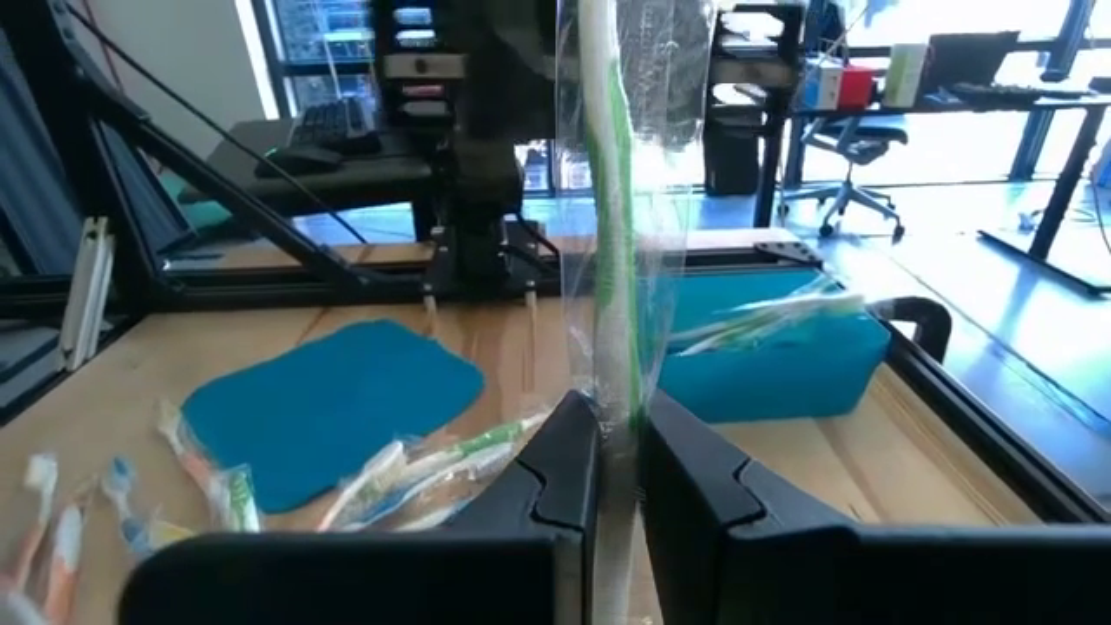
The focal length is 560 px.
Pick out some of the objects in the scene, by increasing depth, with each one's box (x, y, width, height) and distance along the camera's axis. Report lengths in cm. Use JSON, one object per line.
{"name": "blue box", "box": [658, 269, 233, 155], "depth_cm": 39.7}
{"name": "blue mat", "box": [182, 321, 301, 193], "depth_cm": 42.9}
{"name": "black computer mouse", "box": [255, 146, 87, 33], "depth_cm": 83.6}
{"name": "red box", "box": [837, 66, 38, 43], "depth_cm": 194.3}
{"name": "black computer monitor", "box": [918, 31, 101, 64], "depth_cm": 205.7}
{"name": "office chair", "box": [783, 115, 125, 123], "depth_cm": 282.9}

